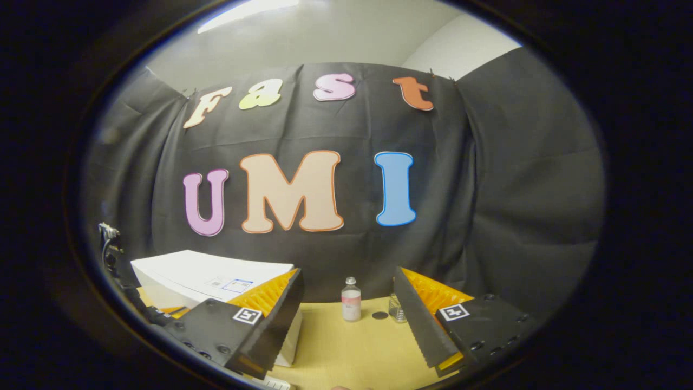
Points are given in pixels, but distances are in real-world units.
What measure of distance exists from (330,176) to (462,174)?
0.633 metres

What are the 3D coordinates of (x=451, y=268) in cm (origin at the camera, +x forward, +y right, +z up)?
(69.6, 52.9, -39.5)

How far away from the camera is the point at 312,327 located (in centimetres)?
38.6

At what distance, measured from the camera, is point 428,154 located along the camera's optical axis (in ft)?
2.241

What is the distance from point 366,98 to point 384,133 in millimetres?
230

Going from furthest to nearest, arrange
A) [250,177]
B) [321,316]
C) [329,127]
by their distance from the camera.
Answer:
1. [329,127]
2. [250,177]
3. [321,316]

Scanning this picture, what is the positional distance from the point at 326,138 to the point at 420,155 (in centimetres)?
39.9

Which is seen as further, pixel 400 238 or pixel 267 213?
pixel 400 238

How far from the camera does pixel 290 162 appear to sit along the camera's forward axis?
1.944 feet

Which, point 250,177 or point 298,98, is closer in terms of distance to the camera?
point 250,177

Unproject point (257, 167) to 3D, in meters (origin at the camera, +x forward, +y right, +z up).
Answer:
(0.571, -0.329, 0.133)

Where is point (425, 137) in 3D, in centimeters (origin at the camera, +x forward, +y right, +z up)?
(68.7, 35.7, 32.1)

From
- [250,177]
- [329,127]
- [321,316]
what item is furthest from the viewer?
[329,127]

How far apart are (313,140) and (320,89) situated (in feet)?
1.099

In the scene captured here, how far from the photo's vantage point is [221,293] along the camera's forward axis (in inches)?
7.98

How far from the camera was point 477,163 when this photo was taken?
28.12 inches

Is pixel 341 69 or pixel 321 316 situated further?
pixel 341 69

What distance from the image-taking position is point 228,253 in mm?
533

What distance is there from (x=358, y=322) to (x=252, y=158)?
0.753 meters

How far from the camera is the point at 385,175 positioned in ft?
2.085

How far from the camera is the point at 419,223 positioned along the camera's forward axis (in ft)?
2.125

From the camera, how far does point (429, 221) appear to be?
64.9 centimetres

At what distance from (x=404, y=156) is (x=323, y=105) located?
0.427 meters
